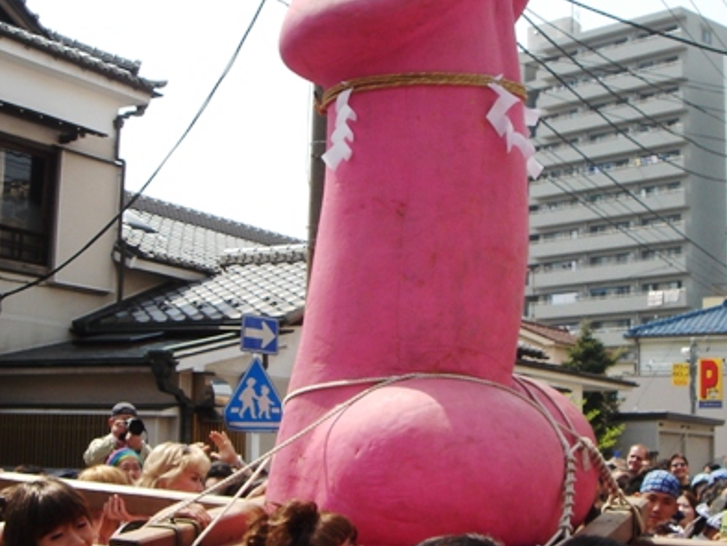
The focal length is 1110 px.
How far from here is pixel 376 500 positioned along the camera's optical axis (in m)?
3.12

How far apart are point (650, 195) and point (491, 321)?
54608mm

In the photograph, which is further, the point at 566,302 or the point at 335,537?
the point at 566,302

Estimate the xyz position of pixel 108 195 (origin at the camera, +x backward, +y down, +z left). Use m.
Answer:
(-14.70, -1.02, 3.36)

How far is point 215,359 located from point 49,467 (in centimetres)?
259

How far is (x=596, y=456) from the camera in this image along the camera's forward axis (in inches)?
139

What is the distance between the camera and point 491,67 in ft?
12.0

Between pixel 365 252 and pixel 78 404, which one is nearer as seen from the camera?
pixel 365 252

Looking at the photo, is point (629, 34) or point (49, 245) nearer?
point (49, 245)

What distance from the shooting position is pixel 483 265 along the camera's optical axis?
3515 mm

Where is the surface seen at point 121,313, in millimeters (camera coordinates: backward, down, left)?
(-14341, 521, 3105)

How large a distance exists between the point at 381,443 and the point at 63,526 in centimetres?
96

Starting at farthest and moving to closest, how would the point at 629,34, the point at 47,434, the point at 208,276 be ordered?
the point at 629,34
the point at 208,276
the point at 47,434

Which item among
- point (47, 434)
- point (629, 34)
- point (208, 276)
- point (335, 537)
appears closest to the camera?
point (335, 537)

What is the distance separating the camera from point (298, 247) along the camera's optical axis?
633 inches

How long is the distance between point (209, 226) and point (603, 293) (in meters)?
39.1

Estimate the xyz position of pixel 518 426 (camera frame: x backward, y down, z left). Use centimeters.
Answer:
(-325, 45, -46)

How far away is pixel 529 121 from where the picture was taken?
3807 mm

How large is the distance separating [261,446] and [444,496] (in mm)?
9273

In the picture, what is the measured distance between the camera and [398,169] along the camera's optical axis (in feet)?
11.6

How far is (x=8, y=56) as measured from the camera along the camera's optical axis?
13246 millimetres

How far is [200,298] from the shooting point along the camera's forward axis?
1442 centimetres

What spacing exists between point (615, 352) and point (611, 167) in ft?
69.6
